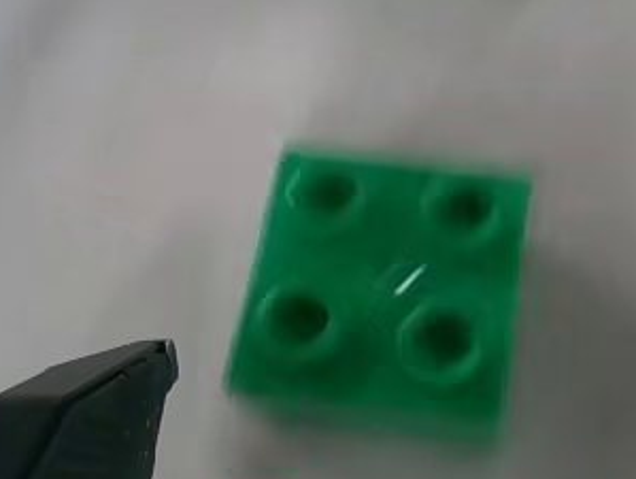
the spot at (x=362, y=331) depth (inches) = 4
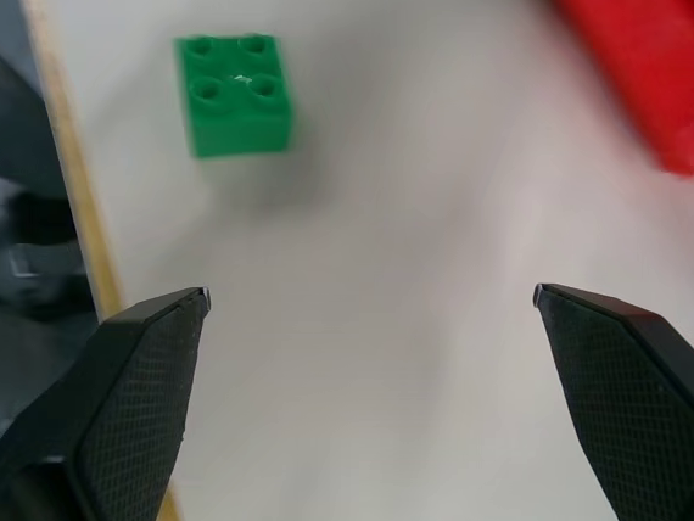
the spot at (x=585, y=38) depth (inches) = 8
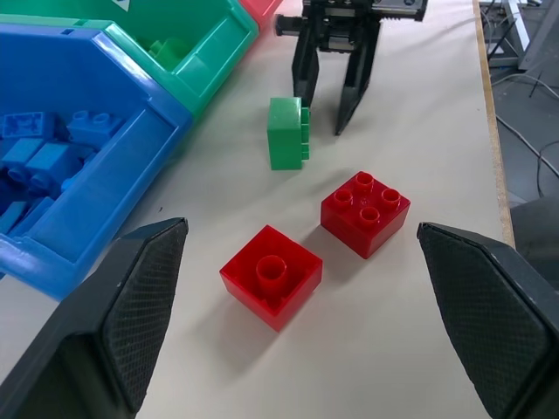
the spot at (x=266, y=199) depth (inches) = 8
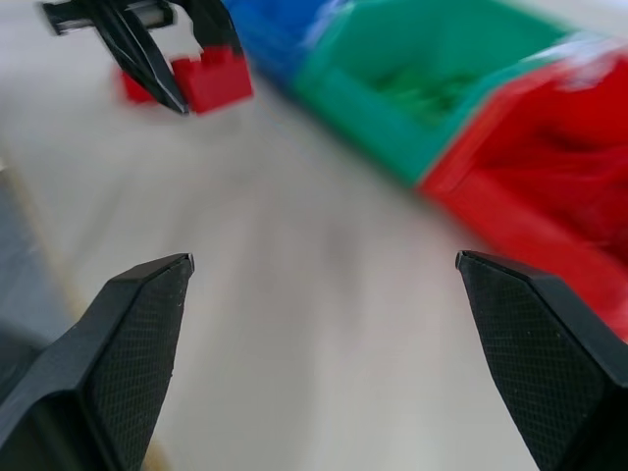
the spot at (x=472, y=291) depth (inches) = 4
